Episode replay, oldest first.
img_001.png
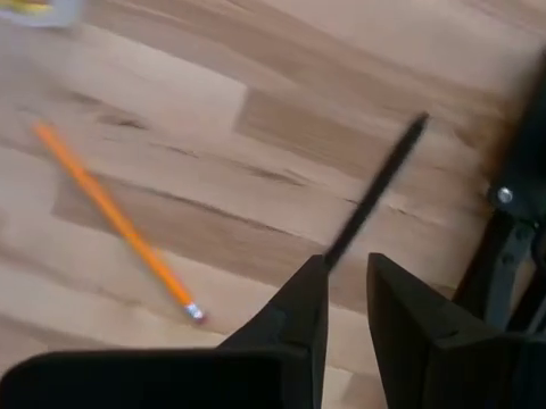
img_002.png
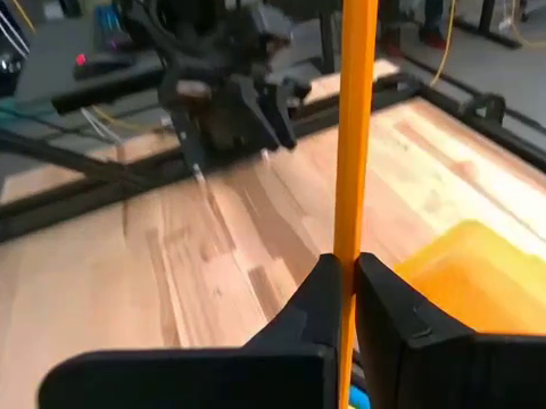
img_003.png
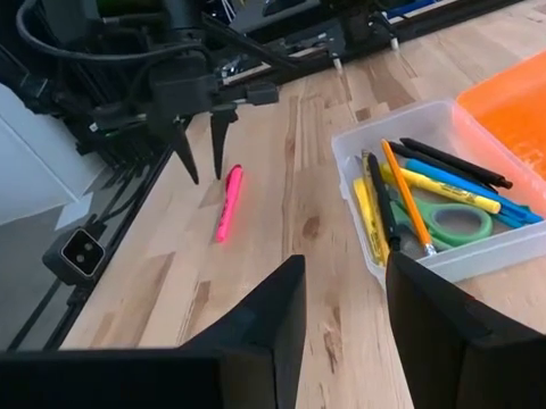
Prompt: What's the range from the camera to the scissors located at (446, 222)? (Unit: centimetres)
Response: ~27.5 centimeters

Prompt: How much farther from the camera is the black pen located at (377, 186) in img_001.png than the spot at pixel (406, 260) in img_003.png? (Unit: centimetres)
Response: 16.8 centimeters

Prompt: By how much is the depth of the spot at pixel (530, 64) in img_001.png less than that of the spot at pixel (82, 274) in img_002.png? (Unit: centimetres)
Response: 24.5 centimeters

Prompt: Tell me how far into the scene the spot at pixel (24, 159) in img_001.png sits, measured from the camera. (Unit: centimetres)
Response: ~27.0 centimeters

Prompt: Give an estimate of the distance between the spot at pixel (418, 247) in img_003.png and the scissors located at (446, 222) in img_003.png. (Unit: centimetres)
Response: ~3.4 centimeters

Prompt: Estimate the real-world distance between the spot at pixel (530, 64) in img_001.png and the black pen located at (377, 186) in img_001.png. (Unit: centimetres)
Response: ~13.8 centimeters

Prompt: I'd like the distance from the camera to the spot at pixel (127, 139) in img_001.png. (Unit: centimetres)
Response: ~26.4 centimeters

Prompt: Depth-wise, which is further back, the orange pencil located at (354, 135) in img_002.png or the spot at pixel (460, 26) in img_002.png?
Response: the spot at pixel (460, 26) in img_002.png

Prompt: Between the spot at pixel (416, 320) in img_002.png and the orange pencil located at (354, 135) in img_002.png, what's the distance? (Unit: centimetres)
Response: ~4.5 centimeters

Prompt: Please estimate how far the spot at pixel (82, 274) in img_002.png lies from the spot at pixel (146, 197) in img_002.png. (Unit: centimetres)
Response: ~14.7 centimeters

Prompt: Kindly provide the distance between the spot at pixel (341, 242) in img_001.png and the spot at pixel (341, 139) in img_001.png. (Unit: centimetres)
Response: ~7.7 centimeters

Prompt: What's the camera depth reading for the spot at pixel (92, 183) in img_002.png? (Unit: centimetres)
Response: ~59.9 centimeters

